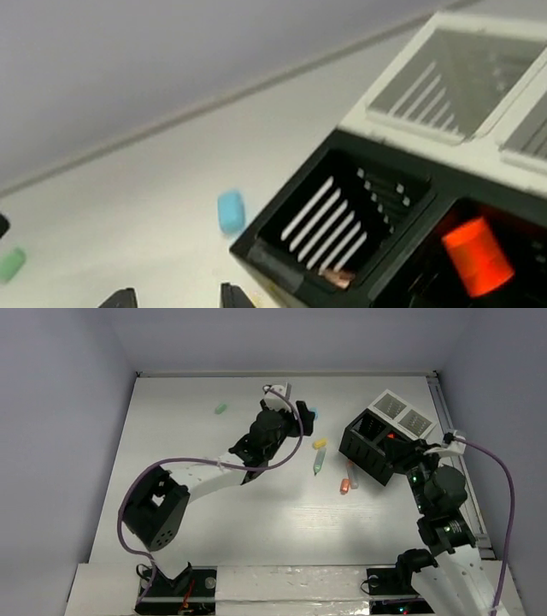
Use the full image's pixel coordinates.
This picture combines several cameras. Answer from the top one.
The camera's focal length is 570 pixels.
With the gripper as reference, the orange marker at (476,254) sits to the right.
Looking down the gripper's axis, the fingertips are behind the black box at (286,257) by 0.11 m.
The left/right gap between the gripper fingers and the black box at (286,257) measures 0.06 m to the right.
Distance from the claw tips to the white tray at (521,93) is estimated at 0.25 m.
